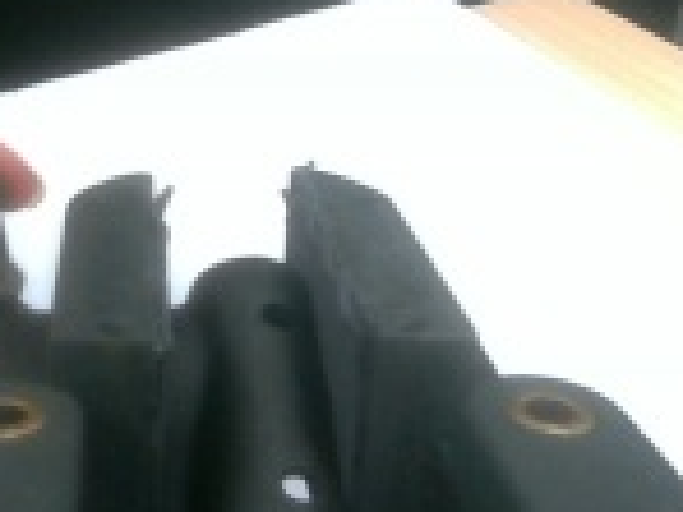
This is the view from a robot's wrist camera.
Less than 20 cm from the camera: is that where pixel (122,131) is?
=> no
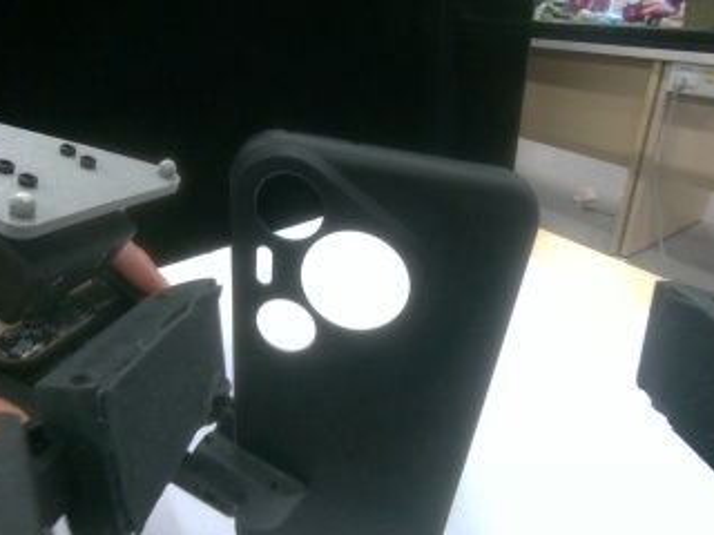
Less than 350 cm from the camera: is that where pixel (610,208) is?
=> yes
